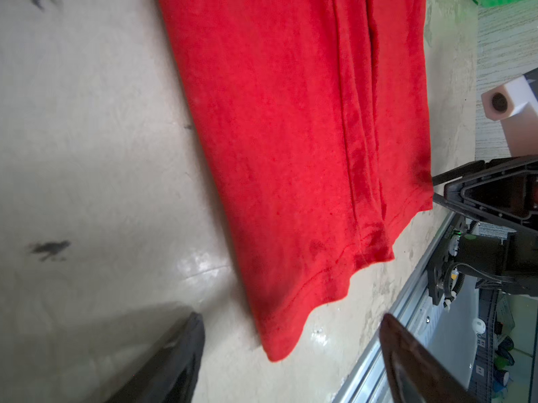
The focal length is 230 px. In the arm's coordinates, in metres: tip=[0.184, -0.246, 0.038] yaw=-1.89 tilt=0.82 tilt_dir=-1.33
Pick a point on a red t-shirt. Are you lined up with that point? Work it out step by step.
Red t-shirt: pixel (302, 77)
Spot straight below the gripper: (264, 307)
Offset right in the image ≈ 0.027 m
Offset up in the image ≈ 0.108 m
Image right, in the arm's axes = (cos(yaw), sin(yaw)) = (cos(-1.89), sin(-1.89)) = (-0.314, -0.949)
Image up, in the arm's axes = (-sin(yaw), cos(yaw)) = (0.949, -0.314)
Move = offset right * image right + offset up * image up = 0.027 * (-0.314, -0.949) + 0.108 * (0.949, -0.314) = (0.094, -0.060) m
New position = tip + move = (0.184, -0.246) + (0.094, -0.060) = (0.278, -0.306) m
Length of the move = sqrt(0.094^2 + (-0.060)^2) = 0.112 m
Lined up (within 0.02 m)? 0.112 >= 0.02, so no
